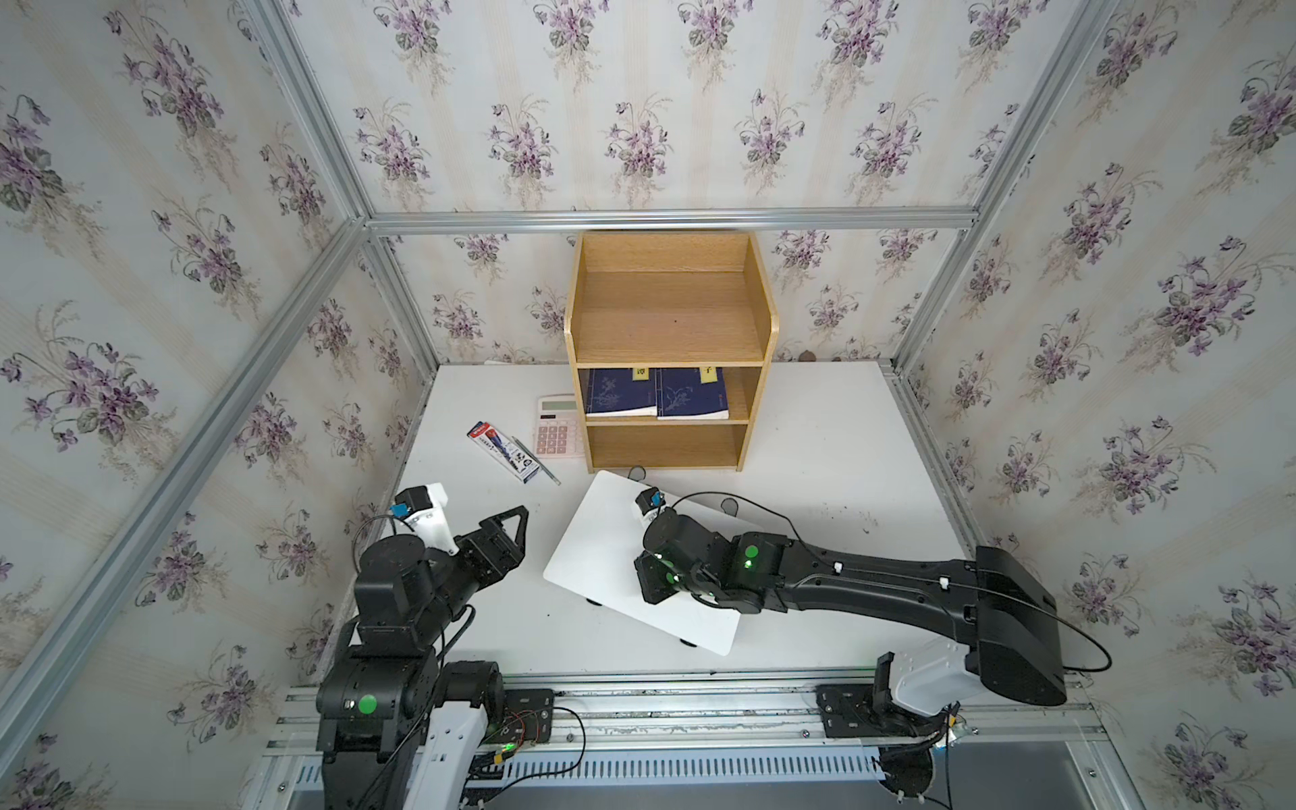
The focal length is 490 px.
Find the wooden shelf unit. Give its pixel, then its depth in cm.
(671, 337), 82.5 cm
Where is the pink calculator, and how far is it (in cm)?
(559, 433), 107.6 cm
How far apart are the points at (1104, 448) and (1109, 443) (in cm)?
1.0
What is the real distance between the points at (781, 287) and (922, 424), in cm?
46.9
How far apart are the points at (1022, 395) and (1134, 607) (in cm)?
37.1
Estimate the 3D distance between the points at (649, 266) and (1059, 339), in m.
0.715
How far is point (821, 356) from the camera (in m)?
1.261
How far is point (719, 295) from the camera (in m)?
0.899
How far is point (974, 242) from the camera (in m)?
0.994
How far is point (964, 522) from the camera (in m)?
1.002
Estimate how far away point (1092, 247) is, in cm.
77.0
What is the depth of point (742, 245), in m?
0.897
